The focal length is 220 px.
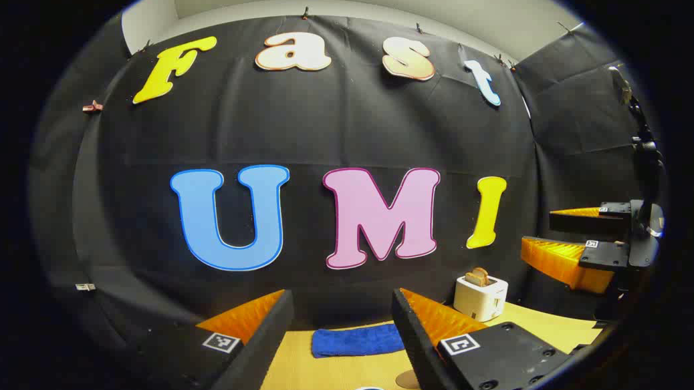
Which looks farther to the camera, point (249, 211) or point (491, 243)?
point (491, 243)

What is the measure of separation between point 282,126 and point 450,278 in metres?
0.801

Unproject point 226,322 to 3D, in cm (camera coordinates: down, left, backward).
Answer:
(7.9, 6.5, -8.5)

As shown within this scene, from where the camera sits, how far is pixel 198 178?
17.92 inches

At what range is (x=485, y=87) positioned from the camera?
0.677 m

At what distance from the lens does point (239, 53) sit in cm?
49.9

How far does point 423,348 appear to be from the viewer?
0.068 metres

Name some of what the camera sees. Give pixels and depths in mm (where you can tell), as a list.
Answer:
- blue cloth (358,340): 566 mm
- table (313,384)
- white toaster (480,297): 543 mm
- coaster (407,380)

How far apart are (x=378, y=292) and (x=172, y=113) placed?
0.904 metres

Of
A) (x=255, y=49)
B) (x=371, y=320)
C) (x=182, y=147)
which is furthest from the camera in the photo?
(x=371, y=320)

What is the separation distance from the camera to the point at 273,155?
1.711ft

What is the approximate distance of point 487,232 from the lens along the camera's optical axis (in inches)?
26.40

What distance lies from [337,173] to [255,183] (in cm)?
21.2

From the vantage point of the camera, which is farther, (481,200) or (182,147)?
(481,200)

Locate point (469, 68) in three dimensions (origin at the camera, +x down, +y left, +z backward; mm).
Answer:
(-627, -537, -670)

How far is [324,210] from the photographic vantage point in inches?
21.91

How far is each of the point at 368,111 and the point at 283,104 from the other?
0.244m

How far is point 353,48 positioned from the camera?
59.0 centimetres
